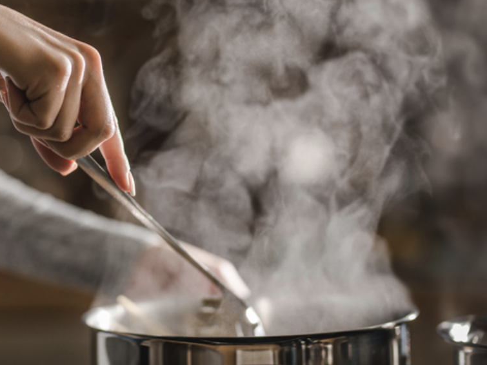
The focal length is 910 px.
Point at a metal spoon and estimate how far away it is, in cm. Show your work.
Pixel: (229, 297)
Edges: (81, 157), (264, 335)
Size in pixels = √((264 - 81)² + (335 - 157)²) = 255 px
Actual size ≈ 22.5 cm
Distance = focal length · actual size / size in pixels = 910 · 22.5 / 255 = 80.3 cm
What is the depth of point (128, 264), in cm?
102.0
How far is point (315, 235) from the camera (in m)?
1.167
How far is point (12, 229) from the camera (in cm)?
107.4
